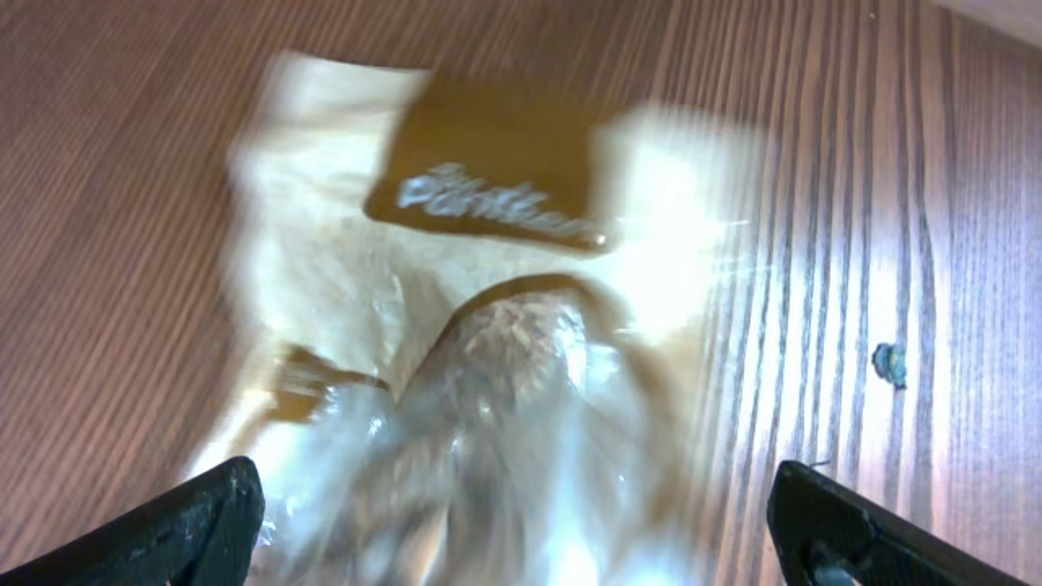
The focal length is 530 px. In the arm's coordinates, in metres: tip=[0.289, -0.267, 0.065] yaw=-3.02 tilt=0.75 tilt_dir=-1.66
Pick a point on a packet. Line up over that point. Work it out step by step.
Packet: pixel (472, 261)
Where the gripper would land: (468, 471)
Offset right in the picture ≈ -0.002 m
Offset up in the picture ≈ 0.070 m
Picture right, in the arm's axes = (cos(yaw), sin(yaw)) = (cos(-3.02), sin(-3.02)) = (-0.993, -0.121)
Picture up, in the arm's axes = (-sin(yaw), cos(yaw)) = (0.121, -0.993)
Move = offset right × picture right + offset up × picture up = -0.002 × (-0.993, -0.121) + 0.070 × (0.121, -0.993) = (0.010, -0.069) m
Target = tip + move = (0.289, -0.267) + (0.010, -0.069) = (0.299, -0.336) m
Length of the move = √(0.010² + (-0.069)²) = 0.070 m
Already lined up (within 0.02 m)? 0.070 ≥ 0.02, so no
